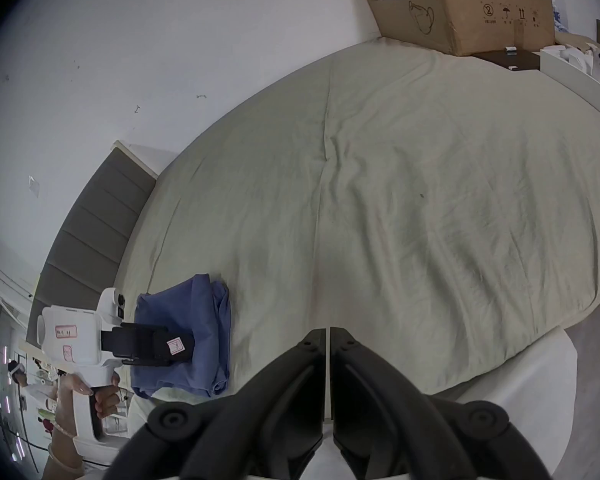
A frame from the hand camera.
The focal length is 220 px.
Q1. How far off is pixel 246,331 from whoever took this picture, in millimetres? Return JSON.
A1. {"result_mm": 251}

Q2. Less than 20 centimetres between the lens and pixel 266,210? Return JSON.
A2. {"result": false}

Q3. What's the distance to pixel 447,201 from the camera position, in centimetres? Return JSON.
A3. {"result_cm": 20}

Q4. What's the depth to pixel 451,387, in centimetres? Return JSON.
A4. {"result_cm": 12}

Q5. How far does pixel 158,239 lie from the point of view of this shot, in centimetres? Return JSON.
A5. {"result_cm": 57}

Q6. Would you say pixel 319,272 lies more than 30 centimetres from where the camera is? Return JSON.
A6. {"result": false}

